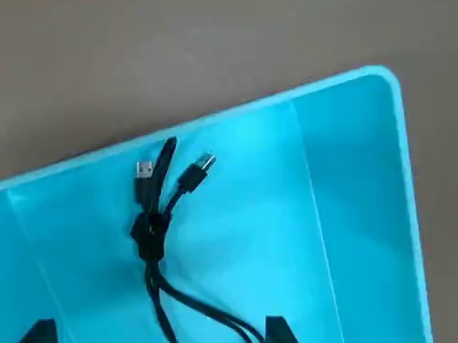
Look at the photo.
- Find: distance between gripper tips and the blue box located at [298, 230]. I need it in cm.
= 16.7
